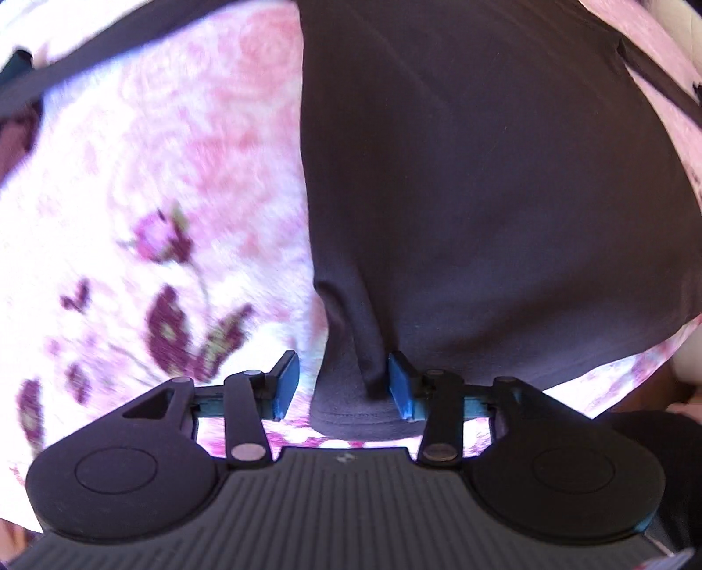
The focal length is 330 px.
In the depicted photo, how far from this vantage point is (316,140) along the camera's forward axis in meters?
0.148

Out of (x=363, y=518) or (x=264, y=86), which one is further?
(x=264, y=86)

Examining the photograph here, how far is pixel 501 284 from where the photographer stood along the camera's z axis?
0.157m

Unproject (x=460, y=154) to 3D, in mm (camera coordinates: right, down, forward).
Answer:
(58, -72, 154)

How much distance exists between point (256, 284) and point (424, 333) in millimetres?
84

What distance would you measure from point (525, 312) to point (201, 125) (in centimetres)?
19.4

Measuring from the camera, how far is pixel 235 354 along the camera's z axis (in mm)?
157

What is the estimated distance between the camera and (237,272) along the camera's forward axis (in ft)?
0.500

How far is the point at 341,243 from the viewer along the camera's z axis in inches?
5.98

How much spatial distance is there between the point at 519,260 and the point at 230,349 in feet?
0.504

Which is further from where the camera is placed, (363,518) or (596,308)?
(596,308)

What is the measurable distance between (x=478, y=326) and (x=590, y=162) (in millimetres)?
134

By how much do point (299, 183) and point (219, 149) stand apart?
4.4 cm

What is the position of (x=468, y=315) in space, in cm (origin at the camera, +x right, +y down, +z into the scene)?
(6.0, 1.1, 16.0)

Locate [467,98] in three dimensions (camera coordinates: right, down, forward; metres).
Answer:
(0.065, -0.107, 0.152)

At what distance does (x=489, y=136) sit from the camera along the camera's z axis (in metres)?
0.155

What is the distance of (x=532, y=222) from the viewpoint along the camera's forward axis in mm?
157

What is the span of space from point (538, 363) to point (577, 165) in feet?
0.406

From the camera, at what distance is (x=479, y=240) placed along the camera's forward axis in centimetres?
15.5

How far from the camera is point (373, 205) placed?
0.503 ft

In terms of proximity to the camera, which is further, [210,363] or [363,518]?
[210,363]
